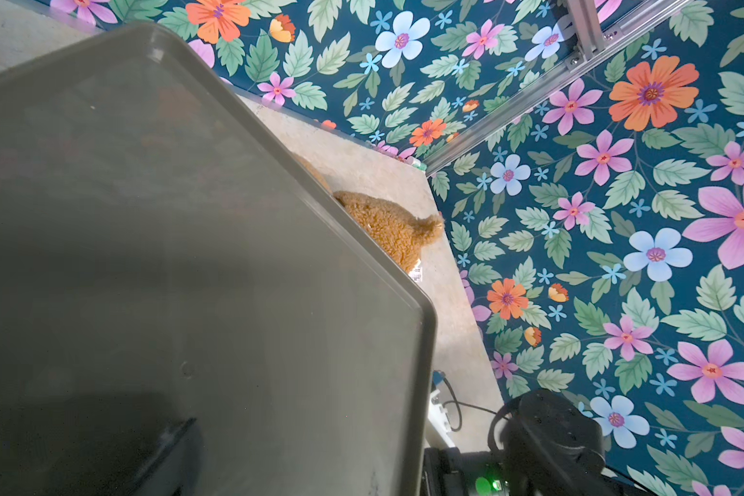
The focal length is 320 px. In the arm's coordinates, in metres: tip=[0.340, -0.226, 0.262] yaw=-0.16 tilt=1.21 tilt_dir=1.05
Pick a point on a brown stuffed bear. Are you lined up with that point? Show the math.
Brown stuffed bear: pixel (402, 233)
Spot straight below the gripper: (281, 448)
Error right in the image ~ 0.172 m
Error up in the image ~ 0.220 m
Image right, in the arm's axes = (cos(yaw), sin(yaw)) = (cos(-0.16), sin(-0.16)) = (0.987, -0.159)
Image up, in the arm's axes = (-sin(yaw), cos(yaw)) = (0.159, 0.987)
Move = error right * image right + error up * image up = 0.172 * (0.987, -0.159) + 0.220 * (0.159, 0.987) = (0.205, 0.190) m
New position = tip + move = (0.340, -0.226) + (0.205, 0.190) = (0.545, -0.036) m
Distance to move = sqrt(0.205**2 + 0.190**2) = 0.280 m
Lined up (within 0.02 m)? 0.280 >= 0.02, so no
